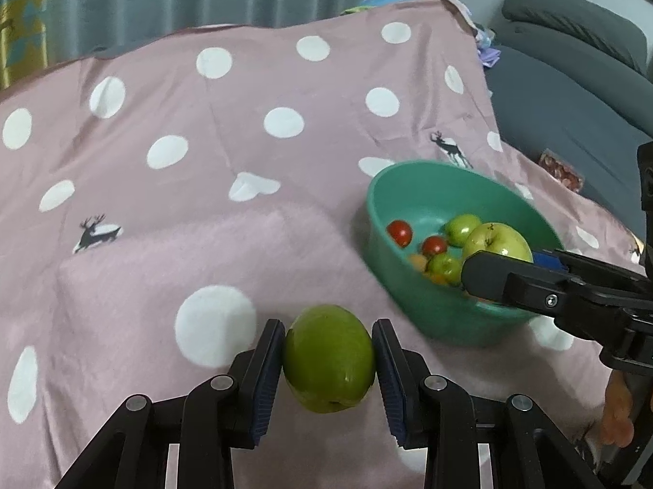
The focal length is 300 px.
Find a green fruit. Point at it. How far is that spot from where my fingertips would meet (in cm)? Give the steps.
Where the fingertips would meet: at (329, 326), depth ≈ 13.1 cm
Green fruit: at (329, 358), depth ≈ 9.4 cm
Ahead = object depth - fingertip depth = 9.4 - 13.1 = -3.7 cm
Right of the fingertips ≈ 0.0 cm
Down from the fingertips ≈ 0.2 cm
Total distance = sqrt(ahead^2 + right^2 + down^2) = sqrt((-3.7)^2 + 0.0^2 + 0.2^2) = 3.7 cm
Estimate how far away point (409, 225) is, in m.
0.30
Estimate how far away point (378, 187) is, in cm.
26.1
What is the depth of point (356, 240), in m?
0.30
